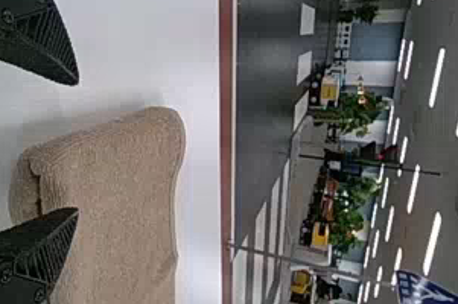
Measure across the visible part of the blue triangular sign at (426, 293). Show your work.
Real size ≈ 43.3 cm
Edge pixels: (397, 293), (454, 293)
Size in the image = 454 - 397 = 57 px
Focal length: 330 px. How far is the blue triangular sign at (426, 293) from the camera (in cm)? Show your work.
Distance from the camera = focal length · real size / size in the image = 330 · 43.3 / 57 = 250.7 cm
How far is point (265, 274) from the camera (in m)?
5.583
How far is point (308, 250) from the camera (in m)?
7.207
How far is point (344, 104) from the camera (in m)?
8.834
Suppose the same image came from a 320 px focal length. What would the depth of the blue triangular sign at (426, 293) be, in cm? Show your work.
Distance from the camera = focal length · real size / size in the image = 320 · 43.3 / 57 = 243.1 cm
